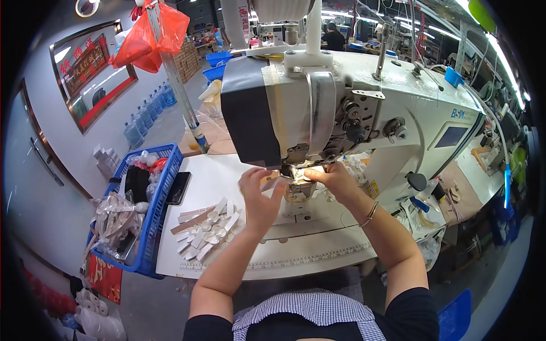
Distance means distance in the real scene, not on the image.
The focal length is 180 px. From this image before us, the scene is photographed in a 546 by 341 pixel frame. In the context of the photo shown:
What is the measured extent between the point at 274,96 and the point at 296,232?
400mm

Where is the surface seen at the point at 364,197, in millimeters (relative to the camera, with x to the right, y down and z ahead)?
(178, 49, 299)

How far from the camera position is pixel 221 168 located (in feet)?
2.357

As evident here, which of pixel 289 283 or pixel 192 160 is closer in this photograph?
pixel 289 283

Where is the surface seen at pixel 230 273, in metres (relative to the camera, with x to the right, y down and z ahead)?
(-0.085, 0.206, 0.305)

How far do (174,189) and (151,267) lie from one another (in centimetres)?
32.1

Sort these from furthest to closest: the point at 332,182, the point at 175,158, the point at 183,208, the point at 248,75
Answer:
the point at 175,158 → the point at 183,208 → the point at 332,182 → the point at 248,75

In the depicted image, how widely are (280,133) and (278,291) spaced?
570 millimetres

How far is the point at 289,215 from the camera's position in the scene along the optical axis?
0.485 meters

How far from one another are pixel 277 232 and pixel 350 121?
37.9cm

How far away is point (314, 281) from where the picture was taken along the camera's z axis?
499 mm

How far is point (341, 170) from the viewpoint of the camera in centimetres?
33.6

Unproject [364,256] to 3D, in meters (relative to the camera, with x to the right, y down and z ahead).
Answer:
(0.260, 0.237, 0.400)

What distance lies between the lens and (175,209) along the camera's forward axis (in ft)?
1.833

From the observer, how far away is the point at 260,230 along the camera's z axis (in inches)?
13.17

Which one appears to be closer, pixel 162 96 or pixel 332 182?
pixel 332 182

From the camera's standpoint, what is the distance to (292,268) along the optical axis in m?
0.405

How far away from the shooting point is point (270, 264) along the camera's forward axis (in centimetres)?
41.7

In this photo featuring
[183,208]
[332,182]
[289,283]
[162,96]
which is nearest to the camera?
[332,182]

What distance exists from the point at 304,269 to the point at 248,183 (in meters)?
0.269

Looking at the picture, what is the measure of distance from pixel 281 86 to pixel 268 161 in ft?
0.372

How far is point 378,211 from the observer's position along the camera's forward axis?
0.949 feet
